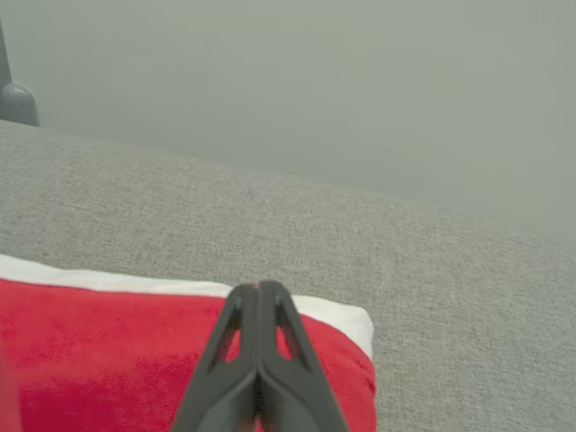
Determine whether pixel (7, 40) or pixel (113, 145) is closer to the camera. Pixel (113, 145)
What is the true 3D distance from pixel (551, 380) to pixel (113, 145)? 289 mm
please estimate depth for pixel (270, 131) 620 mm
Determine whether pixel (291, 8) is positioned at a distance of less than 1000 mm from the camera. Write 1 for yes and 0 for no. 1
